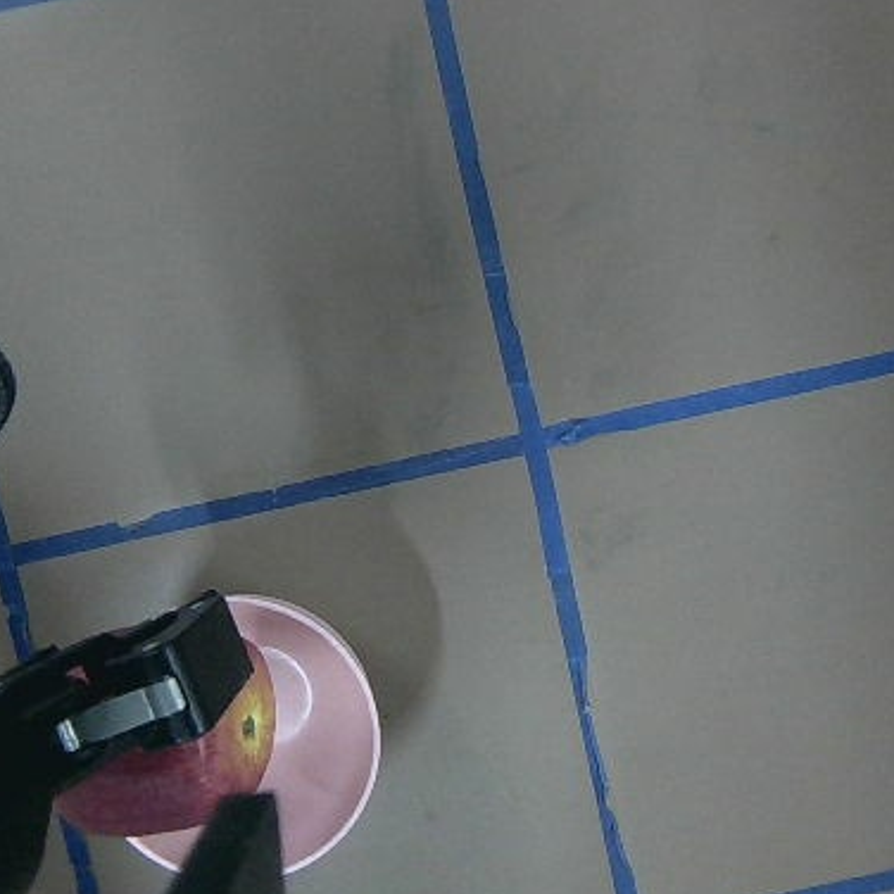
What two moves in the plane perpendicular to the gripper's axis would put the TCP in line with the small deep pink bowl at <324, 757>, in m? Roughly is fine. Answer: To center the small deep pink bowl at <324, 757> on the tool axis, the gripper moves 0.11 metres left and 0.13 metres down.
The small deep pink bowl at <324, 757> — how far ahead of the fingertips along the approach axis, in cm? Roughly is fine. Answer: 32 centimetres forward.
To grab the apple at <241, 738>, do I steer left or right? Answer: Left, that's it.
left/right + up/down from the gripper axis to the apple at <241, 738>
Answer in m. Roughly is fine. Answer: To center the apple at <241, 738> on the tool axis, the gripper moves 0.11 metres left and 0.07 metres down.
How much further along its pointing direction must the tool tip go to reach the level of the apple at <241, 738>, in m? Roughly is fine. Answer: Approximately 0.21 metres.
